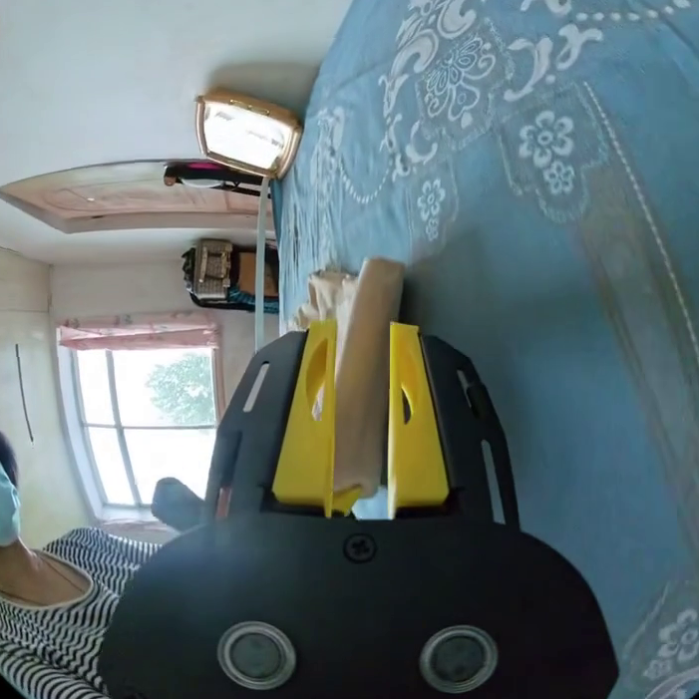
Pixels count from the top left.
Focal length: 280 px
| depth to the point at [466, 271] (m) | 0.25 |
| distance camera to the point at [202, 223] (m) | 2.50 |
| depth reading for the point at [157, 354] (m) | 3.81 |
